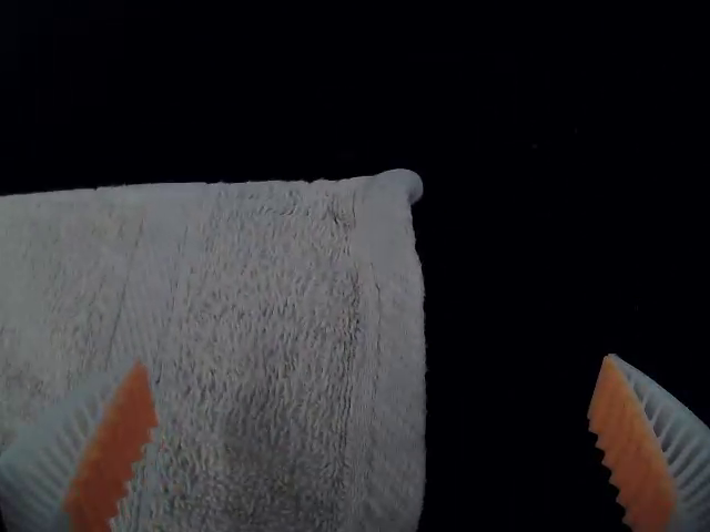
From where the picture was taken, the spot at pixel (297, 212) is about 16.2 cm away.
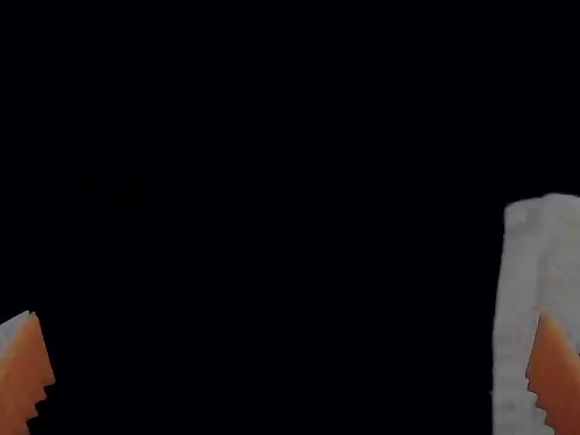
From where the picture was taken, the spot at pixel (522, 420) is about 23.6 cm away.
